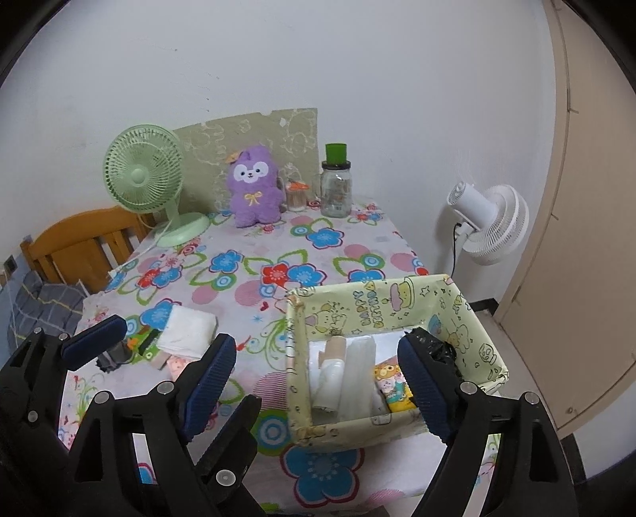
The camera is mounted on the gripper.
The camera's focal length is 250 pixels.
Question: How long would a straight line from the yellow packet @ column 391, row 391 to the white fan @ column 489, row 222 be? [cm] Digits only.
Answer: 65.4

Question: Find the real distance, not the image one, between point column 189, row 142 and the yellow cartoon-print box @ column 378, row 302. [cm] Digits only.
Answer: 66.4

Question: How far back from the lens is the white fan @ column 489, row 222? [cm] Digits only.
Answer: 60.6

Question: How far does the camera sit from point column 486, row 287? [cm] Digits only.
Answer: 109.5

Question: how far is point column 386, row 118 from point column 486, row 287 in real life
[cm] Digits only.
Answer: 102.5

Question: Of the two, the yellow packet @ column 391, row 391 and the yellow cartoon-print box @ column 378, row 302, which one is farther back?
Answer: yellow cartoon-print box

